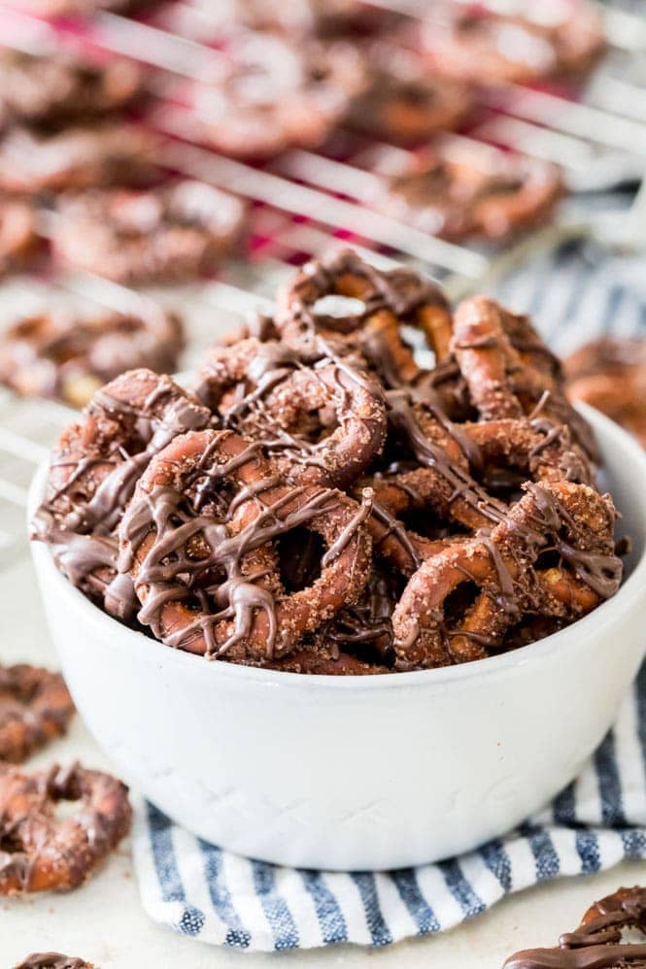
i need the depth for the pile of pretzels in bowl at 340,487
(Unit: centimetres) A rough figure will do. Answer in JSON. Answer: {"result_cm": 44}
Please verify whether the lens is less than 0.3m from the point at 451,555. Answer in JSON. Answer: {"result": false}
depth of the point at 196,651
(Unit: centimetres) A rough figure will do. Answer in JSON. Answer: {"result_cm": 43}
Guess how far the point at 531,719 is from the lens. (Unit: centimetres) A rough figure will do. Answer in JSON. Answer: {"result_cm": 45}
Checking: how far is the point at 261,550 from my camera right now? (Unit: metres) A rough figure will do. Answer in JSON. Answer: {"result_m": 0.43}
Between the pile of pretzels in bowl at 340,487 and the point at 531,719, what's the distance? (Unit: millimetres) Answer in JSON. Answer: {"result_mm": 68}
